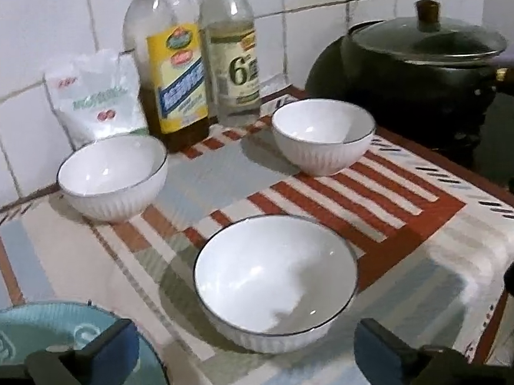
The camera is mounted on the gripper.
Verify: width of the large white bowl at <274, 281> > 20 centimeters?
no
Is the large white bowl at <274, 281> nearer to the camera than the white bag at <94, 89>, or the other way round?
large white bowl
